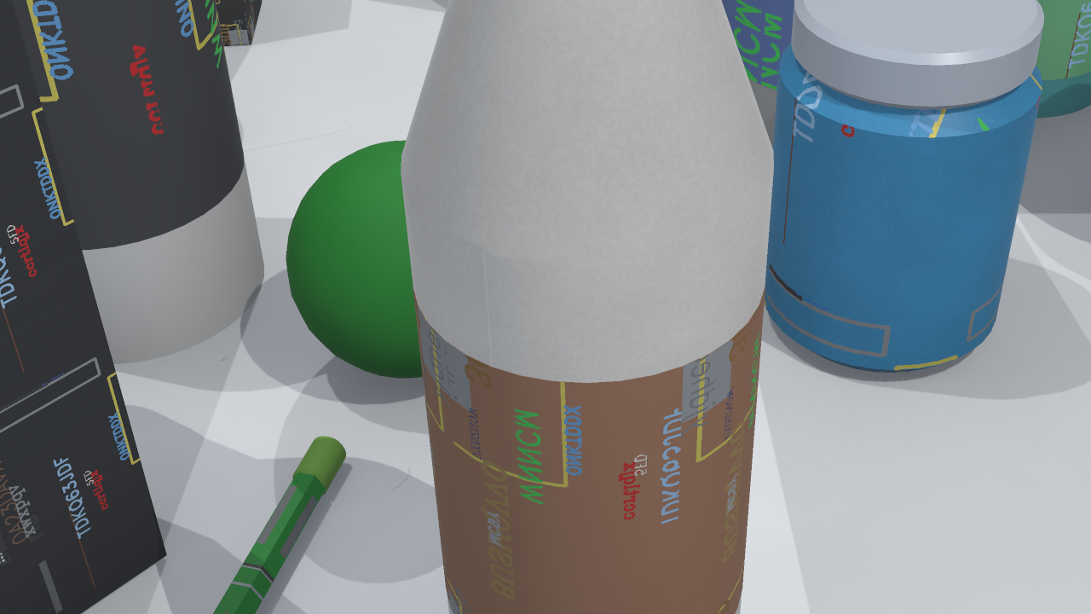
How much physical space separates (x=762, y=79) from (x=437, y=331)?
0.794 ft

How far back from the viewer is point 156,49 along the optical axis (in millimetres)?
366

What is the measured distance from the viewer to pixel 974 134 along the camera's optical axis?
1.137 feet

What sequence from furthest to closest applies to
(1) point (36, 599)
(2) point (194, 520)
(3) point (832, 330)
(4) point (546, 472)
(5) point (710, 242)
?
(3) point (832, 330)
(2) point (194, 520)
(1) point (36, 599)
(4) point (546, 472)
(5) point (710, 242)

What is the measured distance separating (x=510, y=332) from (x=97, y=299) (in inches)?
8.45

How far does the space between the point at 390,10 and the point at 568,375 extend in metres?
0.396

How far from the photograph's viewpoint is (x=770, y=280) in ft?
1.327

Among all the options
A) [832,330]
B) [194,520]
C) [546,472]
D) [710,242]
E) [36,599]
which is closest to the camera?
[710,242]

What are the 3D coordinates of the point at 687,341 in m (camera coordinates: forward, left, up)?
(0.222, -0.022, -0.005)

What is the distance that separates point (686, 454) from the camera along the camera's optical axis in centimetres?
23.7

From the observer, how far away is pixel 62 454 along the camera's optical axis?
31.4 centimetres

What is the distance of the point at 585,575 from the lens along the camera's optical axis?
248 mm

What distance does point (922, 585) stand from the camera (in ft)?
1.106

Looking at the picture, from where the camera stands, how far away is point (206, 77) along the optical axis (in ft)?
1.265

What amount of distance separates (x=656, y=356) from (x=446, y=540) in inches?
2.78

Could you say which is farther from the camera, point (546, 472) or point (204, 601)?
point (204, 601)

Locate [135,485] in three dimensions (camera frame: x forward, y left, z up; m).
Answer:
(0.334, 0.095, -0.041)

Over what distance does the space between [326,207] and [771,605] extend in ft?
0.487

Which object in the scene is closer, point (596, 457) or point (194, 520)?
point (596, 457)

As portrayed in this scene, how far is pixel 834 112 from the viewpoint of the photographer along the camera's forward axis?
35.4 centimetres

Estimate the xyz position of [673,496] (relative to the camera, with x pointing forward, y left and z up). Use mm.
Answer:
(241, -22, -32)

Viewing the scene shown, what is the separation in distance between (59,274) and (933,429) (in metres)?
0.223
